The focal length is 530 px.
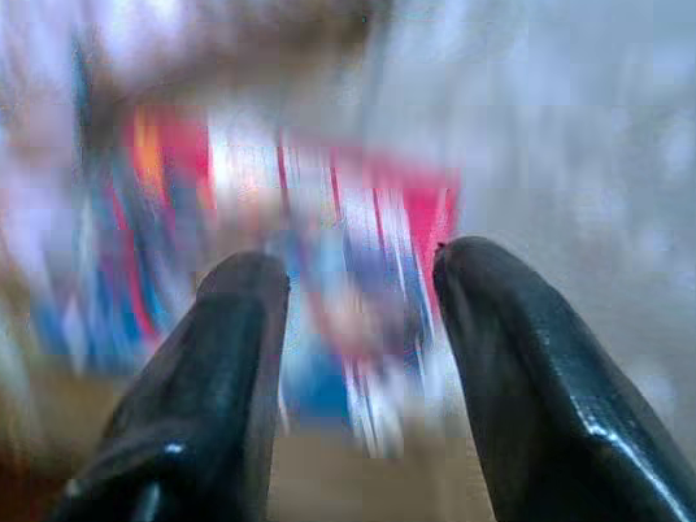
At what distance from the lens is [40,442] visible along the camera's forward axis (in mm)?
315

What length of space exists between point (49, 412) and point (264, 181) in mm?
179

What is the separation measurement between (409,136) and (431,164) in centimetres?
2.3

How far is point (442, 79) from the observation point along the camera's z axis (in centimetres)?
32.0

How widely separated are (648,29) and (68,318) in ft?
1.25

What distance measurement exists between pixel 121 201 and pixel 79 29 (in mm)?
110

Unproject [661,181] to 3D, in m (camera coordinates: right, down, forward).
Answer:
(0.172, -0.044, 0.280)

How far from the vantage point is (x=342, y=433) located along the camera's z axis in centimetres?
25.8

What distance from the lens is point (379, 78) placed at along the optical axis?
32.5cm

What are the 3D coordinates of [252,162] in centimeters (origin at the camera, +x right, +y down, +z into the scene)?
(-5.6, -5.7, 30.7)

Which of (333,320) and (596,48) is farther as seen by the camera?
(596,48)

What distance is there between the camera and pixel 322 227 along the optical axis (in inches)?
11.31

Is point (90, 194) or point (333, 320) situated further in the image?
point (90, 194)

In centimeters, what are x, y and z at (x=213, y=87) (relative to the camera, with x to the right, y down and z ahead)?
(-8.6, -11.1, 33.4)

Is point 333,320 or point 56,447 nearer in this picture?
point 333,320

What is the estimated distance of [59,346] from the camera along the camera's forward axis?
0.29m

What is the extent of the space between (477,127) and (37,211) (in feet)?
0.85

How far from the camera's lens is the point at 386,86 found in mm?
323

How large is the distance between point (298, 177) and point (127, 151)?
0.11 meters

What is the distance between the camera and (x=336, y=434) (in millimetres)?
260

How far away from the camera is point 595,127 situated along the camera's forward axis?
0.30 metres
